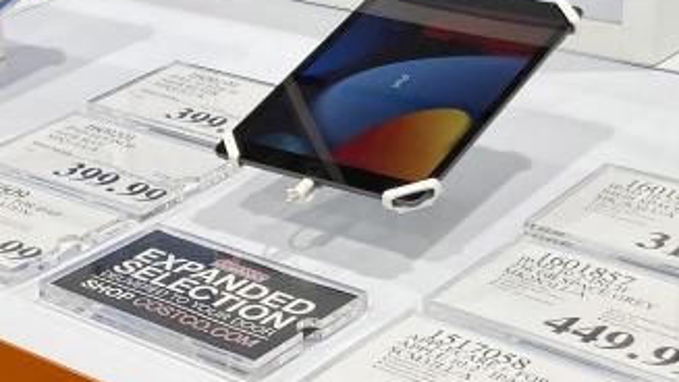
Give me the range from the camera to the tablet with colorful screen near (403,86). Report lengths in feet.
5
